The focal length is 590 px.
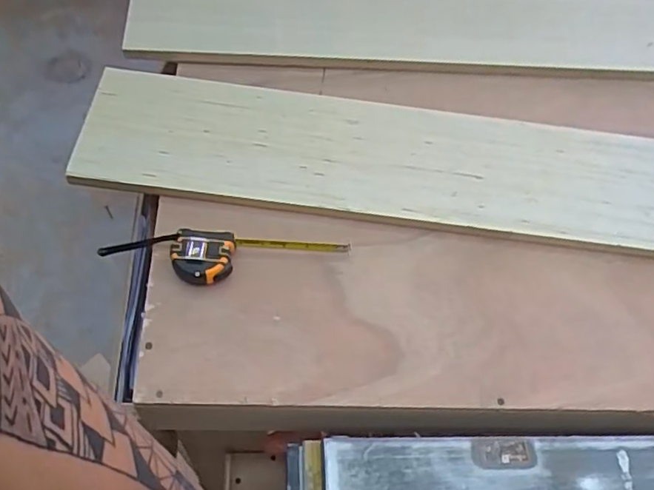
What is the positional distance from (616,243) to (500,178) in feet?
0.519

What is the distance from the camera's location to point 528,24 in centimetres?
93.0

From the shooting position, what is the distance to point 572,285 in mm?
696

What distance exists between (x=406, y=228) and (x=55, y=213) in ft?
4.278

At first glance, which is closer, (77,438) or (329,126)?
(77,438)

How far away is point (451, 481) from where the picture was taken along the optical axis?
576mm

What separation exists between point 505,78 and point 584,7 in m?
0.230

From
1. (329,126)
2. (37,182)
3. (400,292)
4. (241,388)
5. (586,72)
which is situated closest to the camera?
(241,388)

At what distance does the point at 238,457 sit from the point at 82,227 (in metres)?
1.021

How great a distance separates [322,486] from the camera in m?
0.575

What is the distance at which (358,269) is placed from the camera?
0.679 meters

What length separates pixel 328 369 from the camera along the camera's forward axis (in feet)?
2.035

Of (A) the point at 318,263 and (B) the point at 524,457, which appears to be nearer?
(B) the point at 524,457

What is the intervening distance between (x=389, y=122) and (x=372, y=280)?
0.223m

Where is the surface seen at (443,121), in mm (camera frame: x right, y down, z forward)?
(154, -165, 791)

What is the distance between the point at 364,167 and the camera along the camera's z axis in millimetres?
729

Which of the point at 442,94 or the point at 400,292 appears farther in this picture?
the point at 442,94

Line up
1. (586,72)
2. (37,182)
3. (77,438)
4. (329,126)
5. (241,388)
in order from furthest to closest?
1. (37,182)
2. (586,72)
3. (329,126)
4. (241,388)
5. (77,438)

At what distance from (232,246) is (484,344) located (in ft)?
0.976

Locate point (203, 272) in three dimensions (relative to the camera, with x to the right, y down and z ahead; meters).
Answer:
(-0.132, 0.029, 0.625)

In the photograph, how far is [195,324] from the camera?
623 millimetres

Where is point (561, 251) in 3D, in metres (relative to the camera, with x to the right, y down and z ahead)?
(0.280, 0.008, 0.715)

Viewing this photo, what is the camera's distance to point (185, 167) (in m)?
0.691
